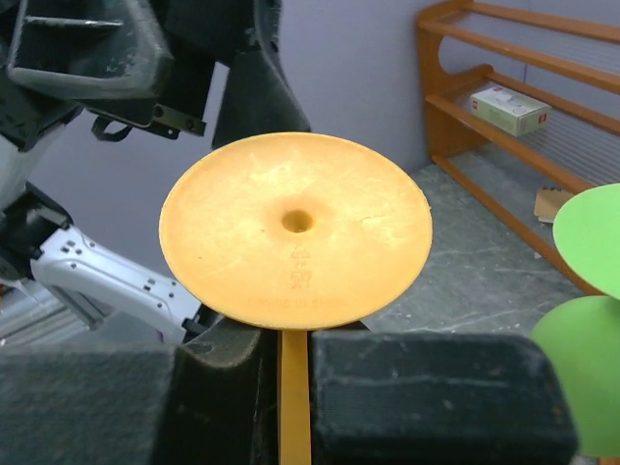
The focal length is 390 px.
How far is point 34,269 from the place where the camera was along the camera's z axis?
44.3 centimetres

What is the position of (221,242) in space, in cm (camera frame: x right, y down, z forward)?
(-2.3, 0.3, 9.9)

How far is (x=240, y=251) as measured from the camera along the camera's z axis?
9.7cm

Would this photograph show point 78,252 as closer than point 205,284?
No

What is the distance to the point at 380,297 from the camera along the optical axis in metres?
0.089

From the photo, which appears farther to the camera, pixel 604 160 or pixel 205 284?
pixel 604 160

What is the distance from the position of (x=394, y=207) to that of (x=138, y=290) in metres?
0.430

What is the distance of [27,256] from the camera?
437 millimetres

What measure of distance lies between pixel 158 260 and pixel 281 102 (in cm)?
64.9

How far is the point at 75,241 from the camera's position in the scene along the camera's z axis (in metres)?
0.458

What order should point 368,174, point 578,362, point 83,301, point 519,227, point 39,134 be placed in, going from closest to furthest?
point 368,174 < point 578,362 < point 39,134 < point 519,227 < point 83,301

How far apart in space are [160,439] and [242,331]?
2.23 inches

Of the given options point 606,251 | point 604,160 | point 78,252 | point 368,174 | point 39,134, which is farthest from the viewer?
point 604,160

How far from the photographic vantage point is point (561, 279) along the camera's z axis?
1.775ft

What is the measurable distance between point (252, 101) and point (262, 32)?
0.130ft

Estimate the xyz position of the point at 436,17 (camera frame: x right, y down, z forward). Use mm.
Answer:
(214, -366, 643)

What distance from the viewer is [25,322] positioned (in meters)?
0.816

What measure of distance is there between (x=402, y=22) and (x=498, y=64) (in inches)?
8.88

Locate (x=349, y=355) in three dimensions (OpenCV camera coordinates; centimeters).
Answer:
(0.3, 1.1, 3.3)

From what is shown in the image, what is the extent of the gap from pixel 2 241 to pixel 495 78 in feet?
2.640

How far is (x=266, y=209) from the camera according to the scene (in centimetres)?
10.9

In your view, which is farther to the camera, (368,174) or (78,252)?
(78,252)

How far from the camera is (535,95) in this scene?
2.005 ft
